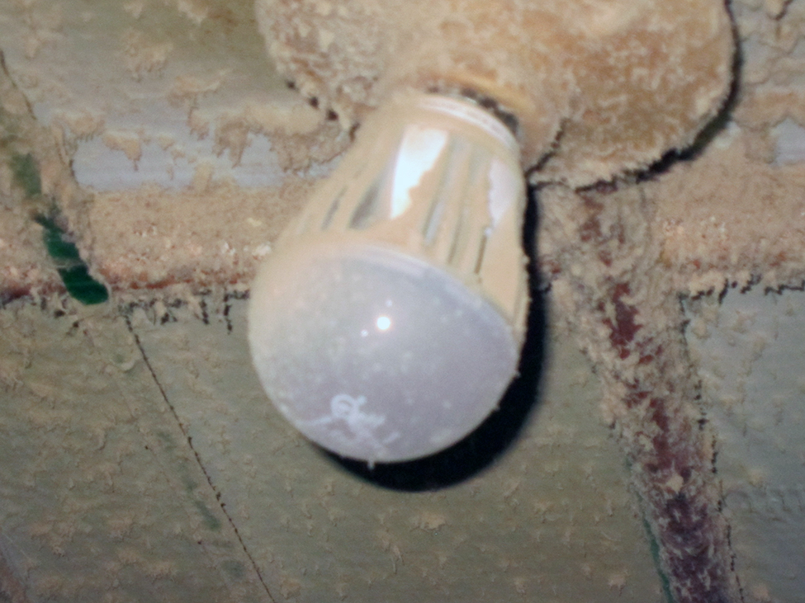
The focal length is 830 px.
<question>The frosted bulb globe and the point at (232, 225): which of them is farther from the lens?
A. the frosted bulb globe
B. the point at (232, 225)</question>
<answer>B</answer>
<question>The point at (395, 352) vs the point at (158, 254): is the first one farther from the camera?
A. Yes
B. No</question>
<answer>B</answer>
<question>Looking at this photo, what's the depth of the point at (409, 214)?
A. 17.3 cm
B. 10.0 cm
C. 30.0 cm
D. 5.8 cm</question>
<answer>A</answer>
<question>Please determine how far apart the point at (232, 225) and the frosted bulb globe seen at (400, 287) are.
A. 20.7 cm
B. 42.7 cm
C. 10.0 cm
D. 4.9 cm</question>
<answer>C</answer>
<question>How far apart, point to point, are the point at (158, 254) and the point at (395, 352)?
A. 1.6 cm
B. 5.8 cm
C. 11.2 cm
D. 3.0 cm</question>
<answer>C</answer>
